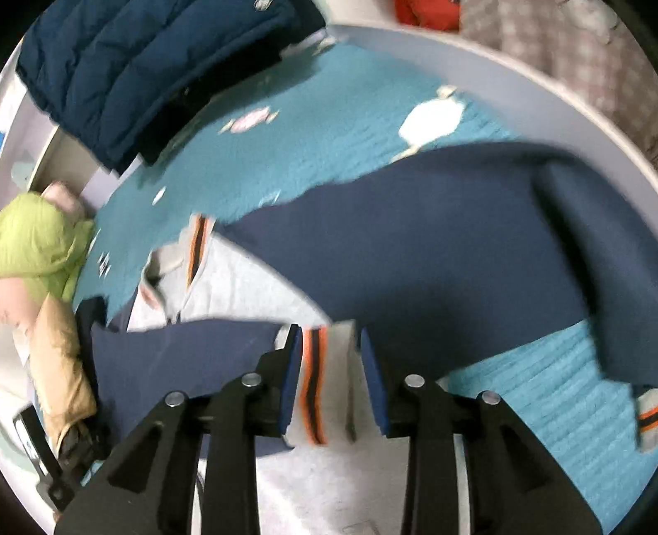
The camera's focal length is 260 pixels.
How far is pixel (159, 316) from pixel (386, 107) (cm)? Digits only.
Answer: 37.5
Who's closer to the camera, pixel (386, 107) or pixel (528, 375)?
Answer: pixel (528, 375)
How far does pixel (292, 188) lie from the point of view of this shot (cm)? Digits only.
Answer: 26.3
